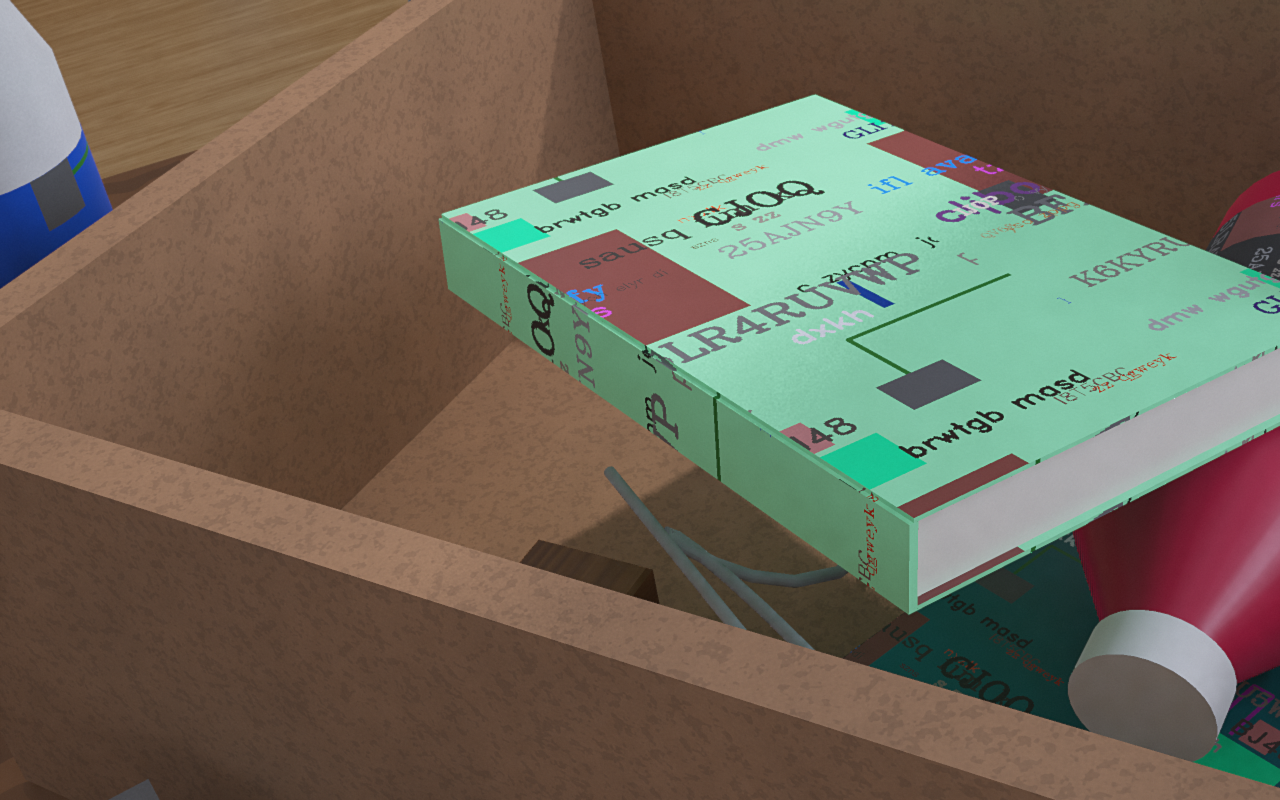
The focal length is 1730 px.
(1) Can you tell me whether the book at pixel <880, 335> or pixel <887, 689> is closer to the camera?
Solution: pixel <887, 689>
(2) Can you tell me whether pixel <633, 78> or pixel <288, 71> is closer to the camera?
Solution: pixel <633, 78>
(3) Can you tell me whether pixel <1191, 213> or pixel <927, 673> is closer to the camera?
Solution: pixel <927, 673>
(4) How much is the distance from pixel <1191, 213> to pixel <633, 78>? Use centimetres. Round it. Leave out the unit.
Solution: 19
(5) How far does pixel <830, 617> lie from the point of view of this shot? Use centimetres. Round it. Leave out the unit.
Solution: 45
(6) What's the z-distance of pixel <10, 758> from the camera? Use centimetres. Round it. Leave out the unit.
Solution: 45
